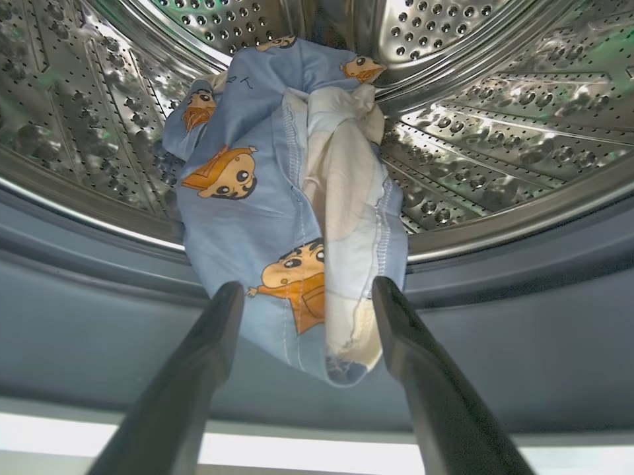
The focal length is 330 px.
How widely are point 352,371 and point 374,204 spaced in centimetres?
9.4

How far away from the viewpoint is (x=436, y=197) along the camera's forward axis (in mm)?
305

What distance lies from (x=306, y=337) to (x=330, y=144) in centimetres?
11.8

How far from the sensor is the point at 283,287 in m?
0.17

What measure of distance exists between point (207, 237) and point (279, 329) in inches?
2.53

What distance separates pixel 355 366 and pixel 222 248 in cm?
9.1

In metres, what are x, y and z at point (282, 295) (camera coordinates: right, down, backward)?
(-0.018, 0.030, -0.167)

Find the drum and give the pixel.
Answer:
(523,119)

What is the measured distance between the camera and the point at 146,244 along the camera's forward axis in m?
0.18

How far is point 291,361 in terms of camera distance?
15.7 centimetres

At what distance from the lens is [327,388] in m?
0.15

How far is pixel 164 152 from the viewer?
30.0cm

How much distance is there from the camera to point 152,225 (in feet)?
0.61

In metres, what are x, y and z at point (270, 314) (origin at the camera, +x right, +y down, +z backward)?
(-0.024, 0.039, -0.163)

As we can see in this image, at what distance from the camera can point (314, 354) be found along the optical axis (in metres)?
0.16

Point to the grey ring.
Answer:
(27,316)
